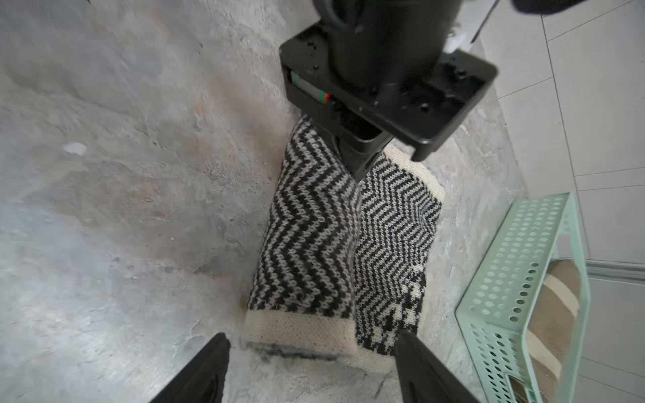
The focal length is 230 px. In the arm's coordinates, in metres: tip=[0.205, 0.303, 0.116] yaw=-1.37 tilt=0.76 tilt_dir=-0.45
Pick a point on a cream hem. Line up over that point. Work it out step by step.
Cream hem: pixel (300, 326)
Spot straight below the gripper: (287, 311)
Offset right in the picture: about 0.006 m
Offset up in the picture: about -0.007 m
Picture right, in the arm's axes = (cos(yaw), sin(yaw)) = (cos(-1.37), sin(-1.37)) = (0.199, -0.980)
Picture up, in the arm's axes = (-sin(yaw), cos(yaw)) = (0.980, 0.199)
Move = offset right * picture right + offset up * picture up = 0.006 * (0.199, -0.980) + (-0.007) * (0.980, 0.199) = (-0.006, -0.007) m
Target = tip + move = (0.205, 0.303) + (-0.006, -0.007) = (0.199, 0.296) m
Length of the move = sqrt((-0.006)^2 + (-0.007)^2) = 0.009 m
Lined up already (within 0.02 m)? 0.009 < 0.02, so yes
